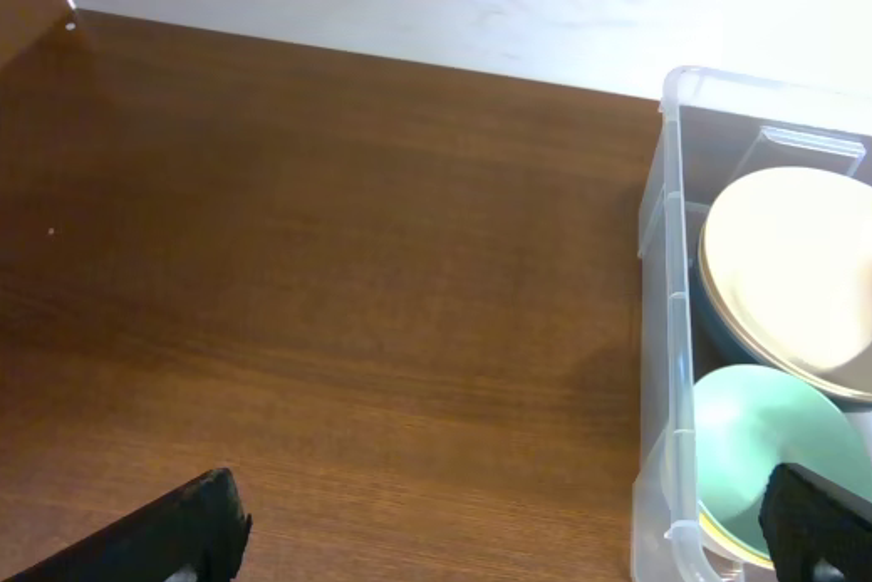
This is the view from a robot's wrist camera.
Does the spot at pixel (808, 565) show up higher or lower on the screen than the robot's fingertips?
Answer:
Lower.
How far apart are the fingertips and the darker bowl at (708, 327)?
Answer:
~0.350 m.
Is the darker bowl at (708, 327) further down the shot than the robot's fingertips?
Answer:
No.
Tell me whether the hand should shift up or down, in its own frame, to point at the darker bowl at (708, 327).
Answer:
Down.
